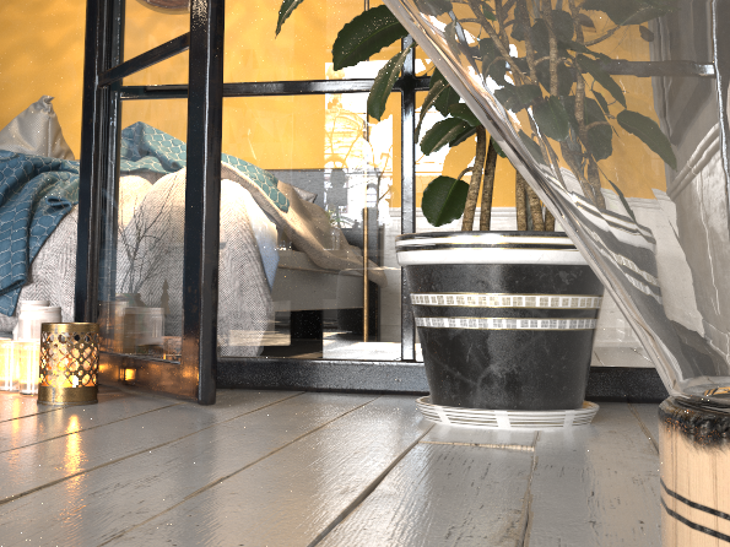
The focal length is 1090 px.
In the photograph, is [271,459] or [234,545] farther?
[271,459]

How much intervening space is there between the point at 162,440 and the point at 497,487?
20.0 inches

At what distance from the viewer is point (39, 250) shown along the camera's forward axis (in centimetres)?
277

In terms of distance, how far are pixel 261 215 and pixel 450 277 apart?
71cm

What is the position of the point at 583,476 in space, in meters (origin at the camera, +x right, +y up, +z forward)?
(0.24, -0.22, 1.26)

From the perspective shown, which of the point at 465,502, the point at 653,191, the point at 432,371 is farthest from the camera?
the point at 432,371

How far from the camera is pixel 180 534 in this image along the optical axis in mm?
904

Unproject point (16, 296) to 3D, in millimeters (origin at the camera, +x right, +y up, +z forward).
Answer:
(-892, -59, 2755)

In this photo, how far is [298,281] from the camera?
2.28 meters

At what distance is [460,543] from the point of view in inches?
35.1

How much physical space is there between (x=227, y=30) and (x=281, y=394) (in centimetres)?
79

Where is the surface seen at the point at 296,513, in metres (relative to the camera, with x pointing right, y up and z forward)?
(-0.06, -0.21, 1.00)

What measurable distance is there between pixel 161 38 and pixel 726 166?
6.28 ft

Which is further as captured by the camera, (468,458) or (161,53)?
(161,53)

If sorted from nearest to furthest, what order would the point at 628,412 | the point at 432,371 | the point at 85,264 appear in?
the point at 432,371, the point at 628,412, the point at 85,264

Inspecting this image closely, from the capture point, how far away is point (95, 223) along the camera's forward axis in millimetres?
2317

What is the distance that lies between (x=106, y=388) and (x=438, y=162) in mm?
836

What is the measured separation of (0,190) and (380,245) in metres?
1.24

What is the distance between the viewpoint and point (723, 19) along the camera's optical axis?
23 cm

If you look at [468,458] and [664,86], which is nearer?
[664,86]

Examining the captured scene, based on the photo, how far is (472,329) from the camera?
66.2 inches

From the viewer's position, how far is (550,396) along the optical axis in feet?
5.57

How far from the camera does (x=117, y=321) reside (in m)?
2.19
